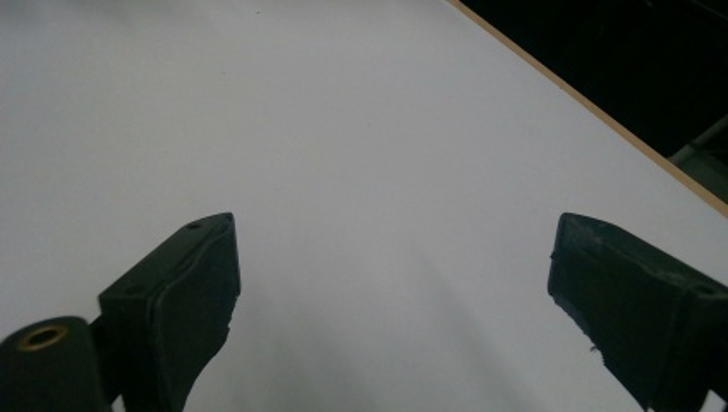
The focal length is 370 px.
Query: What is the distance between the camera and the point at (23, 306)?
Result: ~4.5 inches
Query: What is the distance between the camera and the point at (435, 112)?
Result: ~11.0 inches
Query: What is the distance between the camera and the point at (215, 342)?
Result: ~3.1 inches
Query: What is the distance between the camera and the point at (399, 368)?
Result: ~5.5 inches
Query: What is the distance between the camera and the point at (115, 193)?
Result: ~5.9 inches
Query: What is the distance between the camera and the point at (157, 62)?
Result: ~8.3 inches
